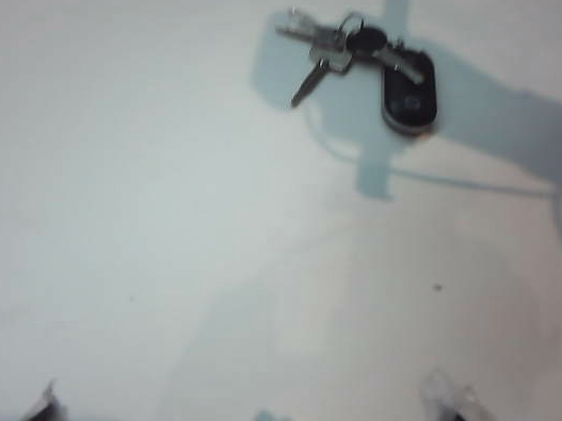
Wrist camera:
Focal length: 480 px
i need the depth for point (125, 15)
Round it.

13 in, roughly.

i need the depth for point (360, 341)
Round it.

10 in, roughly.

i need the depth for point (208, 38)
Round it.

13 in, roughly.

